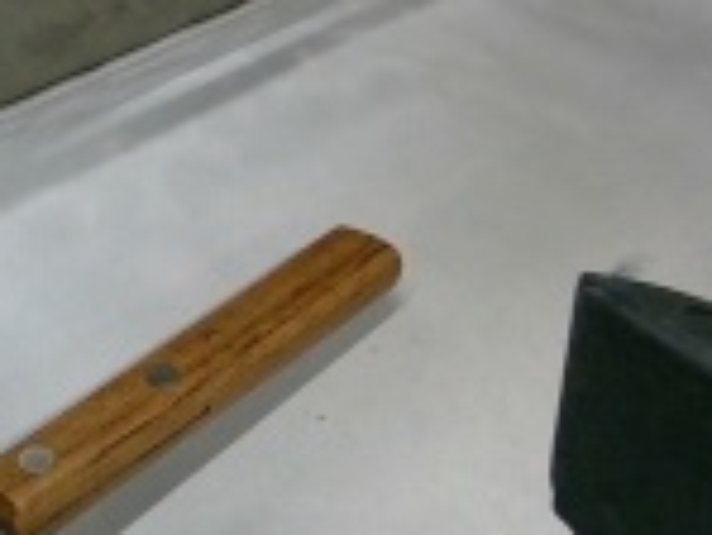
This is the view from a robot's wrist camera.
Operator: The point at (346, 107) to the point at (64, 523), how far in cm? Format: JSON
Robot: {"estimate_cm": 13.9}
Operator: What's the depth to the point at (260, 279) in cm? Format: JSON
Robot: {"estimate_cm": 19.4}
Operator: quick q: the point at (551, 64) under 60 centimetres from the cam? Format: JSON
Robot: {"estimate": true}
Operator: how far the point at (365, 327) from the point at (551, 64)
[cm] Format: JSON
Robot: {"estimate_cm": 12.2}
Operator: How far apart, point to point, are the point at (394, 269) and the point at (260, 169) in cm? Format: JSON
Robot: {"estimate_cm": 4.4}
